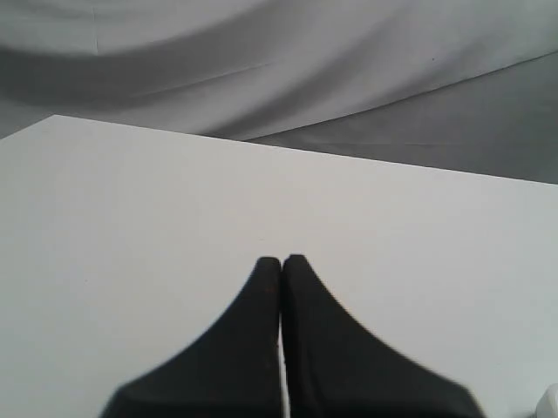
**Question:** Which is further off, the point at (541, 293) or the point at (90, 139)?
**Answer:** the point at (90, 139)

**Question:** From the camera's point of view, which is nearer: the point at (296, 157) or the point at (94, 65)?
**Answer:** the point at (296, 157)

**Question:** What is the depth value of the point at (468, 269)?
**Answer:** 43.5 cm

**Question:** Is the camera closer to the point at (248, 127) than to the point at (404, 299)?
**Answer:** no

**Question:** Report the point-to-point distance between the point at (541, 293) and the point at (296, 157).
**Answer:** 35.6 cm

